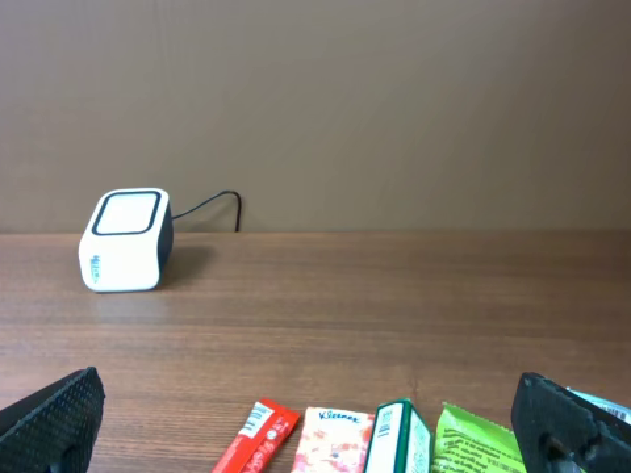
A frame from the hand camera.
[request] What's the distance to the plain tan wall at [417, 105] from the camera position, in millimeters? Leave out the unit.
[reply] 569
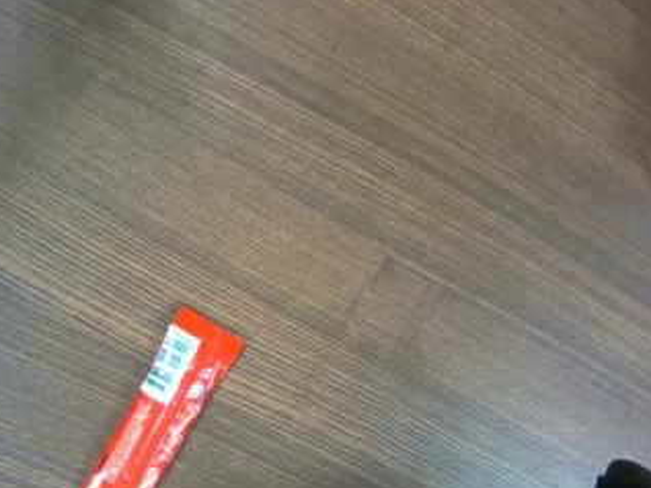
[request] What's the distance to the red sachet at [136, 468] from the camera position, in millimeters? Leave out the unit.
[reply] 297
